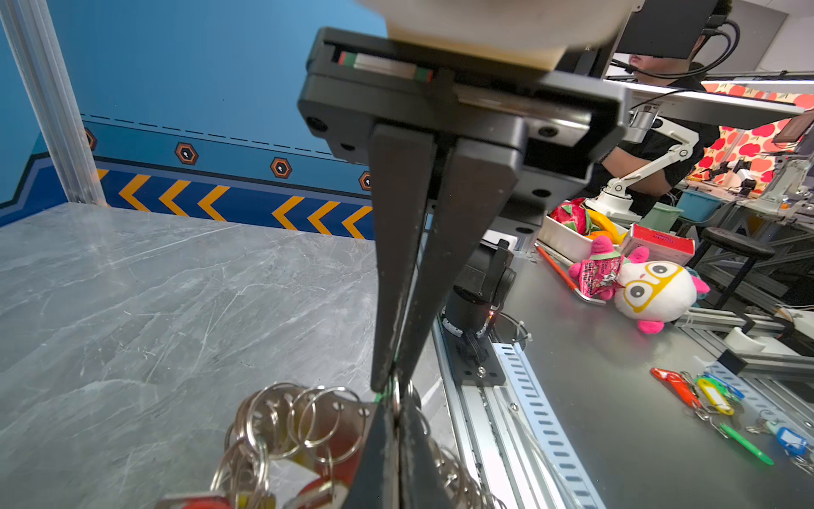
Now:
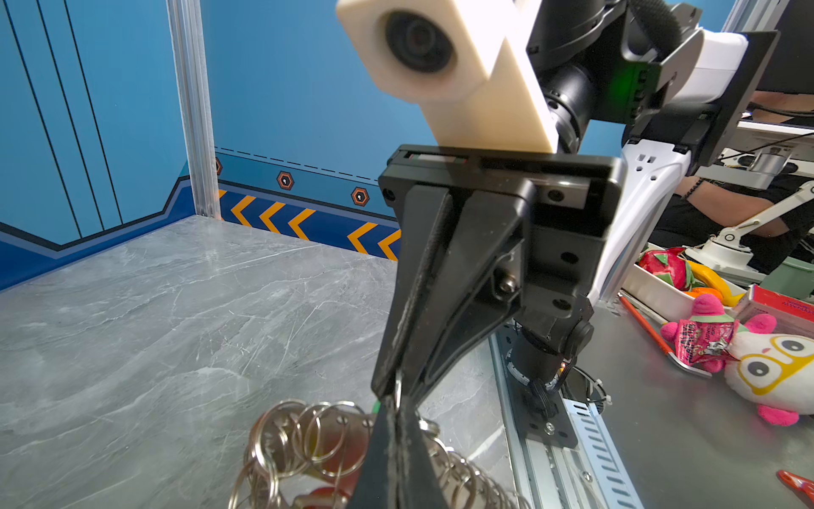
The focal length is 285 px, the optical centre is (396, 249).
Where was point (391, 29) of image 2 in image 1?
moved
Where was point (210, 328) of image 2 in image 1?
[97, 335]
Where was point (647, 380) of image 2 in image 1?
[559, 315]
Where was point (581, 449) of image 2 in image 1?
[509, 384]
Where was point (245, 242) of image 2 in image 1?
[141, 230]
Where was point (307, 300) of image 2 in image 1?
[226, 286]
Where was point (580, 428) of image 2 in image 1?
[507, 366]
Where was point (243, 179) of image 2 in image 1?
[129, 154]
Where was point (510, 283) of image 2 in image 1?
moved
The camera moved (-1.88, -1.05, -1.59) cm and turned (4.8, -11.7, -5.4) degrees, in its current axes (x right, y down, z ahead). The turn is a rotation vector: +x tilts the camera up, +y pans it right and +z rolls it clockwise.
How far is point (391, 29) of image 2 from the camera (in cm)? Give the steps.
Same point in image 1: it moved, so can't triangulate
Depth by eye: about 7.4 cm
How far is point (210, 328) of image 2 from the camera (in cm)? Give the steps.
Same point in image 1: (97, 335)
Lens distortion: small
Corrected for the turn = (97, 335) rotated by (-4.8, 11.7, 5.4) degrees = (188, 323)
Disparity in x = 188 - 210 = -22 px
Pixels from centre = 188 - 396 = -208 px
Depth = (focal length * move right - pixels from centre * move ahead) / disparity = (285 * (-1.88) - (-208) * (-1.59)) / (-22) = (-535.8 - 330.72) / (-22) = -866.52 / (-22) = 39.4 cm
